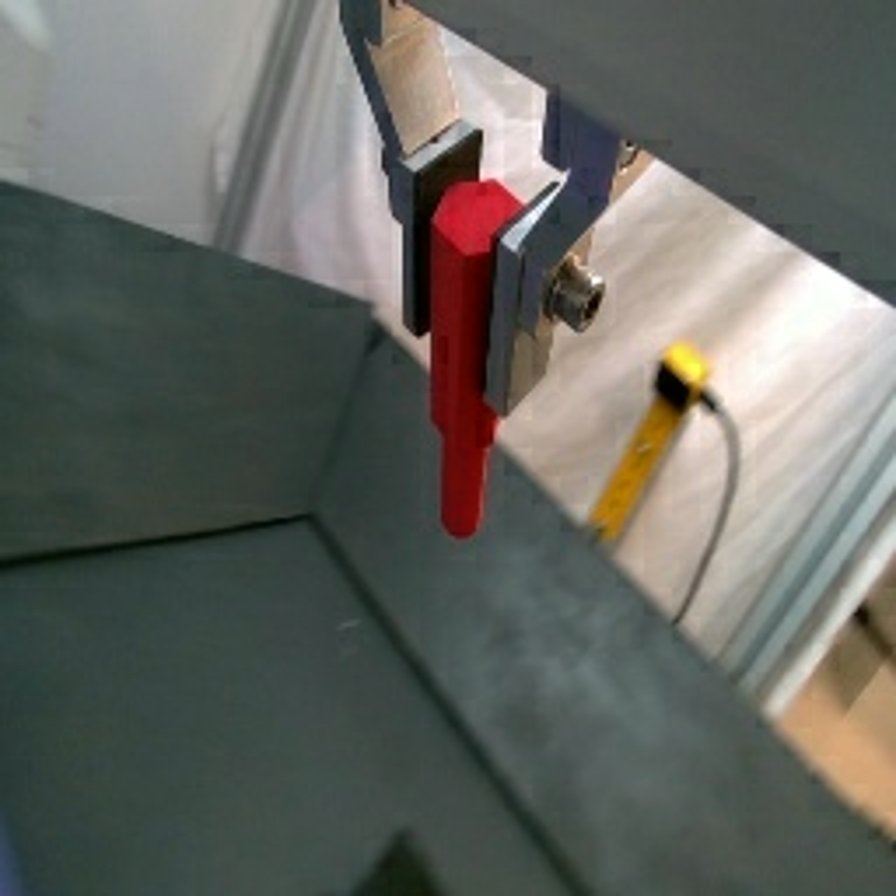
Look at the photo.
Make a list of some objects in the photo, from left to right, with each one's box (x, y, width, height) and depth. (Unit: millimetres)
1. gray bin: [0, 186, 896, 710], 445 mm
2. yellow emergency stop device: [588, 343, 122, 199], 539 mm

